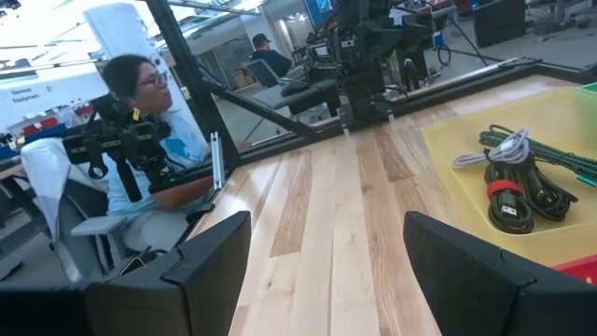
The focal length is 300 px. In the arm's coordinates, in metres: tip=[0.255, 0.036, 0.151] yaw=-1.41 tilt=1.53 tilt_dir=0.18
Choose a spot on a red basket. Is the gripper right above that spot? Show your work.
Red basket: pixel (579, 269)
Going straight down, the gripper lands: below the image
Error right in the image: about 0.144 m
Error up in the image: about 0.068 m
Image right, in the arm's axes = (cos(yaw), sin(yaw)) = (cos(-1.41), sin(-1.41)) = (0.160, -0.987)
Image up, in the arm's axes = (-sin(yaw), cos(yaw)) = (0.987, 0.160)
Move = error right * image right + error up * image up = 0.144 * (0.160, -0.987) + 0.068 * (0.987, 0.160) = (0.090, -0.131) m
Goal = tip + move = (0.255, 0.036) + (0.090, -0.131) = (0.345, -0.095) m
Length of the move = sqrt(0.090^2 + (-0.131)^2) = 0.159 m
Lined up (within 0.02 m)? 0.159 >= 0.02, so no
